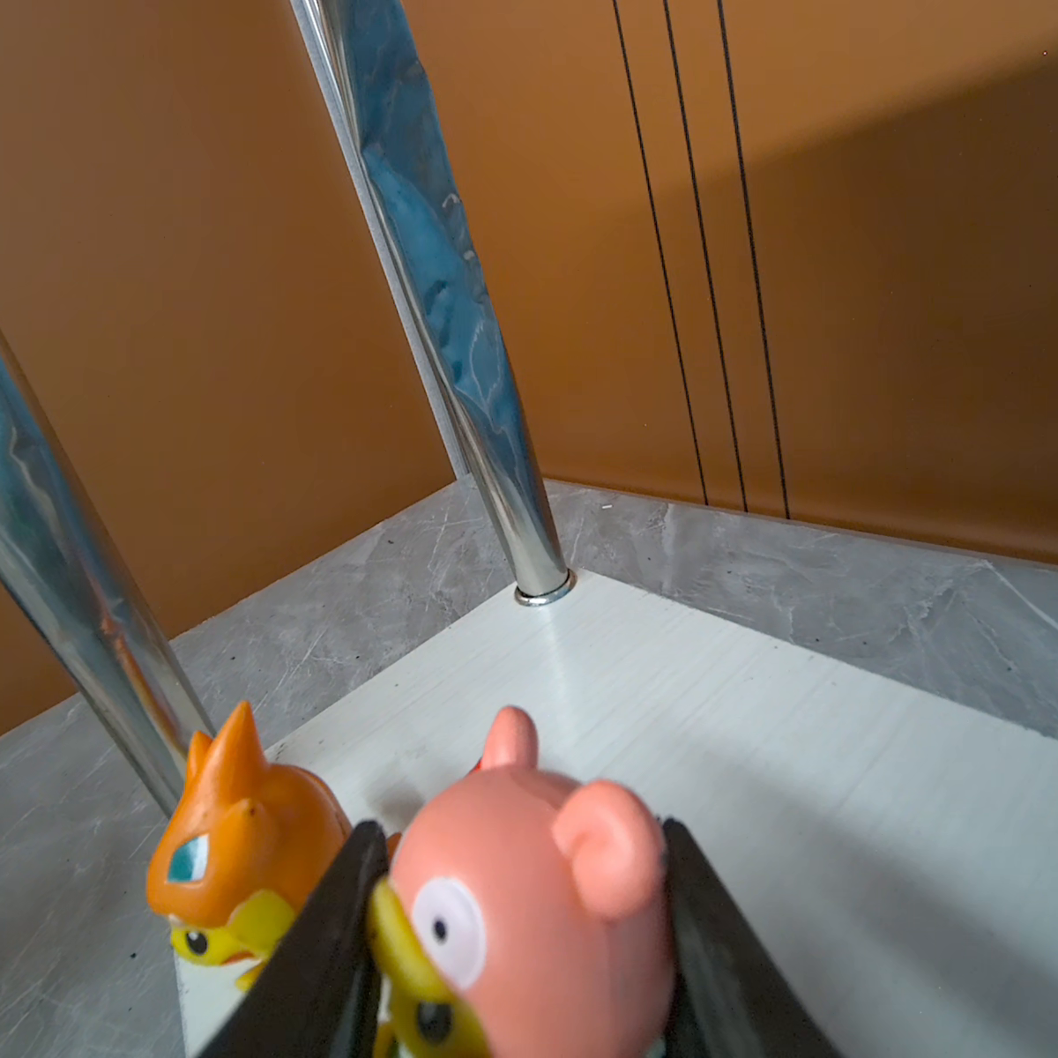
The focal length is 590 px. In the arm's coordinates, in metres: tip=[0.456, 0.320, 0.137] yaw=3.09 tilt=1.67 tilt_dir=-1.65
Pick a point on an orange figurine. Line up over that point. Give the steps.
Orange figurine: pixel (254, 835)
Spot straight below the gripper: (512, 850)
Gap right in the picture ≈ -0.057 m
Gap up in the picture ≈ 0.022 m
Picture right, in the arm's axes = (cos(yaw), sin(yaw)) = (cos(3.09), sin(3.09)) = (-0.999, 0.052)
Picture up, in the arm's axes = (-sin(yaw), cos(yaw)) = (-0.052, -0.999)
Move = gap right × picture right + gap up × picture up = -0.057 × (-0.999, 0.052) + 0.022 × (-0.052, -0.999) = (0.056, -0.025) m
Goal = tip + move = (0.456, 0.320) + (0.056, -0.025) = (0.512, 0.295) m
Distance to move = √(0.056² + (-0.025)²) = 0.061 m
Lined up before moving (within 0.02 m)? 0.061 ≥ 0.02, so no
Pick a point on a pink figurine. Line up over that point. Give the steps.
Pink figurine: pixel (531, 857)
Spot straight below the gripper: (512, 850)
Gap right in the picture ≈ 0.007 m
Gap up in the picture ≈ -0.017 m
Picture right, in the arm's axes = (cos(yaw), sin(yaw)) = (cos(3.09), sin(3.09)) = (-0.999, 0.052)
Picture up, in the arm's axes = (-sin(yaw), cos(yaw)) = (-0.052, -0.999)
Move = gap right × picture right + gap up × picture up = 0.007 × (-0.999, 0.052) + (-0.017) × (-0.052, -0.999) = (-0.006, 0.017) m
Goal = tip + move = (0.456, 0.320) + (-0.006, 0.017) = (0.450, 0.337) m
Distance to move = √((-0.006)² + 0.017²) = 0.018 m
Lined up before moving (within 0.02 m)? 0.018 < 0.02, so yes
